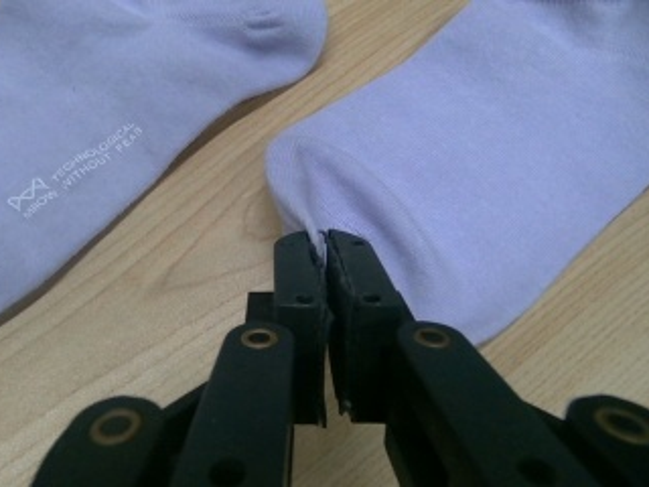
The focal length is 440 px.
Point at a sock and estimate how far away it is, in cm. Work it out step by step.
Pixel: (481, 157)
Opposite edges: (435, 37), (582, 249)
Size in the image = sqrt((582 - 435)^2 + (249 - 37)^2) = 258 px
Physical size: about 8.2 cm
Depth = focal length * physical size / size in the image = 440 * 8.2 / 258 = 14.0 cm
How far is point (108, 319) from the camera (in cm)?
11.8
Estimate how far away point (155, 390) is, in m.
0.112
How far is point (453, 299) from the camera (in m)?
0.103
